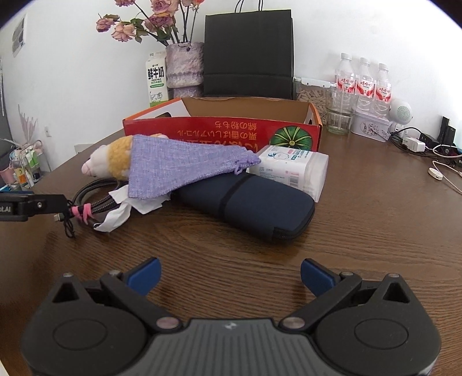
How long is the navy pouch in actual size?
4.6 inches

How far into the scene is the navy pouch, counting from the camera?
7.4 inches

